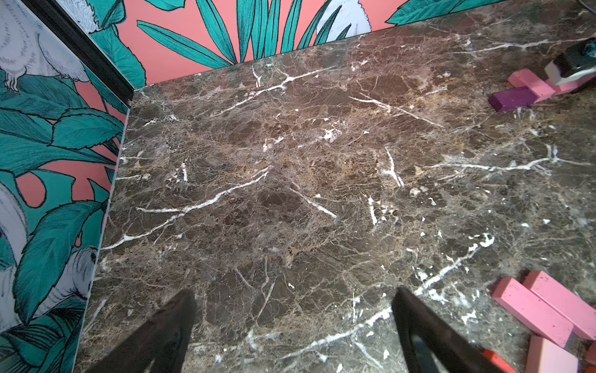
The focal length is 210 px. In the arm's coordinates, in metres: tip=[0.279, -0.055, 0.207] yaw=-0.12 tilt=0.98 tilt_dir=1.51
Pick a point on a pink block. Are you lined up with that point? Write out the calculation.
Pink block: at (528, 303)
Going straight down, the gripper lands at: (307, 303)
Gap right in the image ≈ 0.244 m
Gap up in the image ≈ -0.003 m
Image right, in the arm's axes = (cos(yaw), sin(yaw)) = (cos(-0.12), sin(-0.12)) = (0.993, -0.120)
Image up, in the arm's axes = (-sin(yaw), cos(yaw)) = (0.120, 0.993)
Move = gap right × image right + gap up × image up = 0.244 × (0.993, -0.120) + (-0.003) × (0.120, 0.993) = (0.242, -0.032) m
Goal = tip + move = (0.279, -0.055) + (0.242, -0.032) = (0.521, -0.087) m
Length of the move = √(0.242² + (-0.032)²) = 0.244 m
Lined up (within 0.02 m)? 0.244 ≥ 0.02, so no
